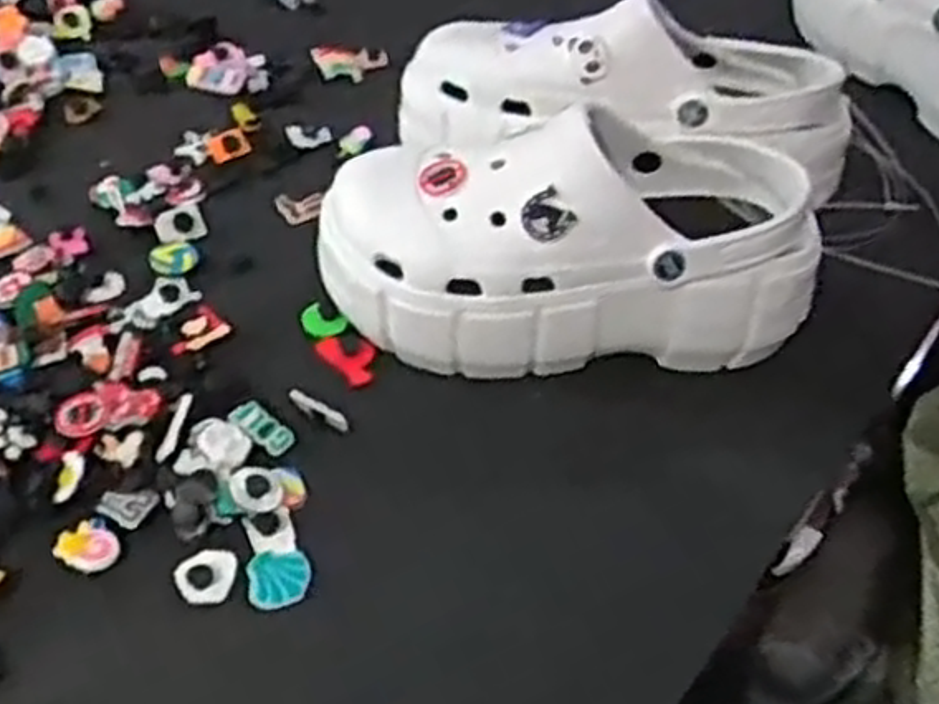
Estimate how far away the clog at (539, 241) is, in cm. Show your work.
Opposite edges: (316, 257), (822, 241)
Physical size ≈ 25.6 cm
Apparent size = sqrt((822 - 316)^2 + (257 - 241)^2) = 506 px
Focal length ≈ 1100 px
Depth = focal length * physical size / apparent size = 1100 * 25.6 / 506 = 55.7 cm
